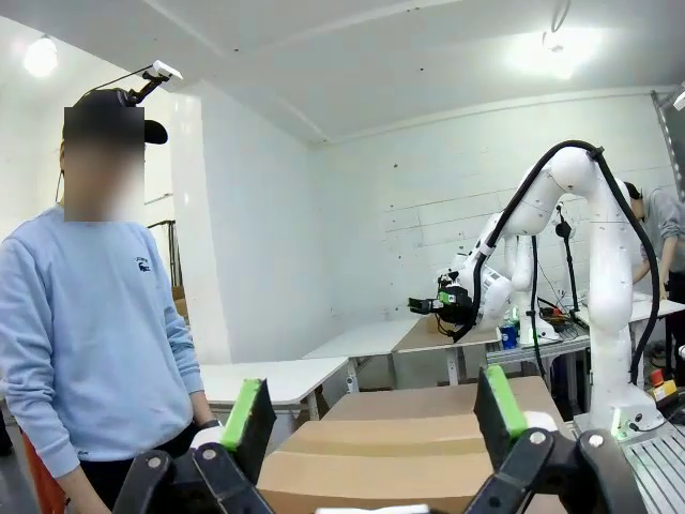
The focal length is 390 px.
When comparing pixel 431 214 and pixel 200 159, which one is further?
pixel 431 214

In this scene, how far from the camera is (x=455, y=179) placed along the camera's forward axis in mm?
3253

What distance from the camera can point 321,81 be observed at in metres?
2.40

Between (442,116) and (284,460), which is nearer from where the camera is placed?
(284,460)

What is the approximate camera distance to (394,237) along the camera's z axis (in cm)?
343.6

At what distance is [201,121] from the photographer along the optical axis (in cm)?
211.9

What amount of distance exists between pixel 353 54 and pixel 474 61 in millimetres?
878

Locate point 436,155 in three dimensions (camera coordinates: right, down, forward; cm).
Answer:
(76.5, -107.4, 328.0)

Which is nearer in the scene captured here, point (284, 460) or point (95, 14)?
point (284, 460)

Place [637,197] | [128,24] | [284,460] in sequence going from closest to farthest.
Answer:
[284,460], [128,24], [637,197]

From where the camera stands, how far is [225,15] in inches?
59.31

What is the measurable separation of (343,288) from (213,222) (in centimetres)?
167.4

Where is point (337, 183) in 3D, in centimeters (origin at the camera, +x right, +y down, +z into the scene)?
(-11.8, -86.5, 353.9)

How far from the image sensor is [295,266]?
3.06m

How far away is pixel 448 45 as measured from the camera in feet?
6.88

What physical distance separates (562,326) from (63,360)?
7.281 feet

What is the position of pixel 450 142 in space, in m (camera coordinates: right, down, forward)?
(0.889, -1.188, 3.236)

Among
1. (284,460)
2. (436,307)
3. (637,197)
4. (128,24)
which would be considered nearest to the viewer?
(284,460)

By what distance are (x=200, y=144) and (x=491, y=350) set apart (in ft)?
6.67

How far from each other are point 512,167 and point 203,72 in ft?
8.43

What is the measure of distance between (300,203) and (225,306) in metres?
1.31

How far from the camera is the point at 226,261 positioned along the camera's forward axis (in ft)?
7.39

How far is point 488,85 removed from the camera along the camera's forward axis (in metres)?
2.70
